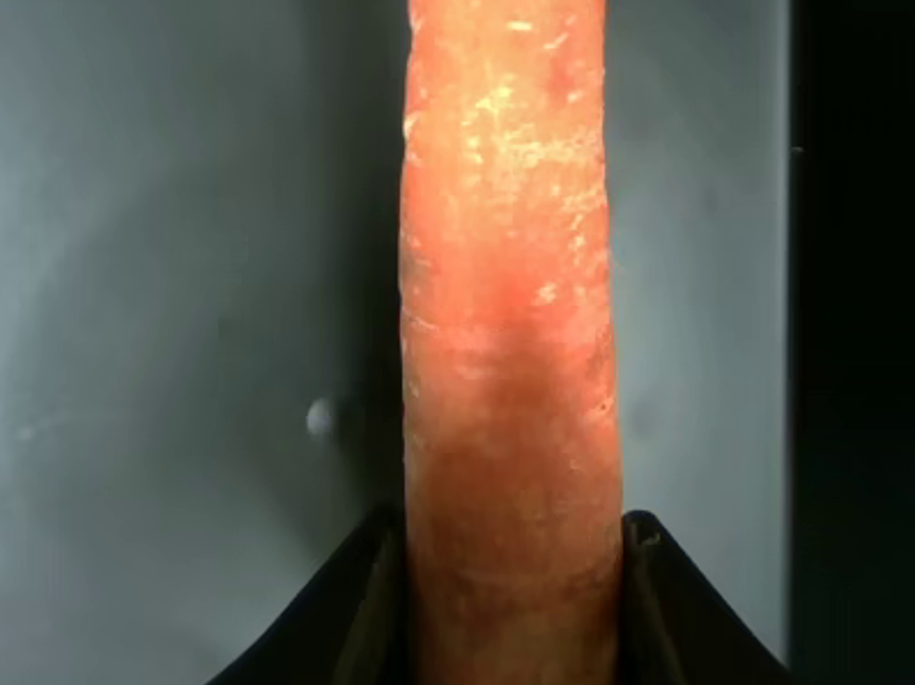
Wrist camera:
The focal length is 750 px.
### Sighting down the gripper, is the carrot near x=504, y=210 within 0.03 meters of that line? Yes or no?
no

